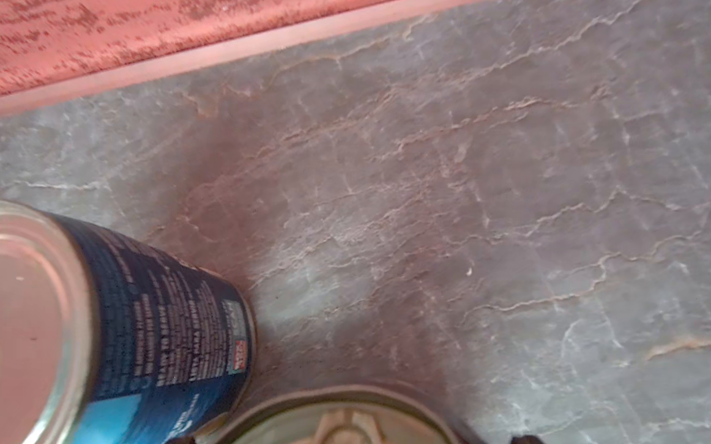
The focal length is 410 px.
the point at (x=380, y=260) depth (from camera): 8.3 inches
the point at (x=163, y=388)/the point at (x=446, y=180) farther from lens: The point at (x=446, y=180)
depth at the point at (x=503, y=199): 8.2 inches
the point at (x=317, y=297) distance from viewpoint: 8.3 inches
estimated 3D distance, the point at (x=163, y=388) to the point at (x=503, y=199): 6.6 inches
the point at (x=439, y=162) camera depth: 8.6 inches
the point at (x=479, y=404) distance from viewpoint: 7.4 inches
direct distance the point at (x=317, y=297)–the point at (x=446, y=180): 3.5 inches
